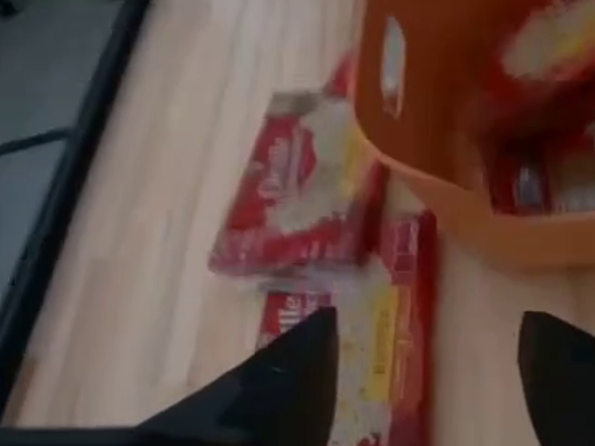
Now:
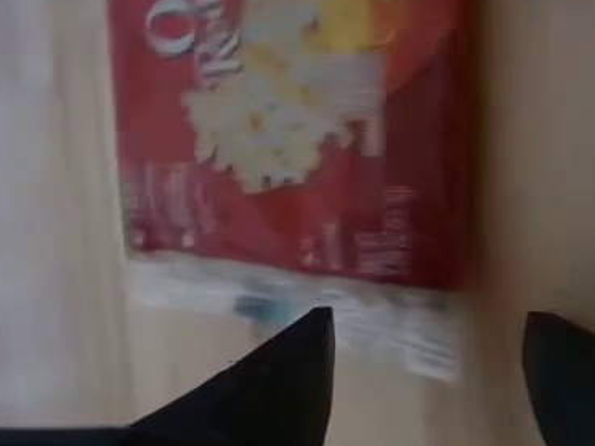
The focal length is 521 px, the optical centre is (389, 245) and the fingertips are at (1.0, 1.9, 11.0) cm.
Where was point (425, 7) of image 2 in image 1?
[415, 391]
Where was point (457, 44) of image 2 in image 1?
[422, 405]
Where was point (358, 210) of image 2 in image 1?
out of view
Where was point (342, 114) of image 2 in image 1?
[370, 429]
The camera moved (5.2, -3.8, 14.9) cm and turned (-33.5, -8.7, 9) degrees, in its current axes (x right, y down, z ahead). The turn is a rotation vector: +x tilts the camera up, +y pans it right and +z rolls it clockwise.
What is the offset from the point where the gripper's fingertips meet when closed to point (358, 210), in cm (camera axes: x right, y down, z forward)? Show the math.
Match in image 1: out of view, so can't triangulate
Depth ≈ 11.9 cm
Right of the camera = (x − centre x) × depth / focal length = (358 − 389) × 11.9 / 521 = -0.7 cm
Down from the camera = (y − centre y) × depth / focal length = (210 − 245) × 11.9 / 521 = -0.8 cm
Offset = (right, down, depth) − fingertips = (-0.7, -0.8, 11.9) − (1.0, 1.9, 11.0) = (-1.7, -2.7, 0.9) cm
Between the fingers? no
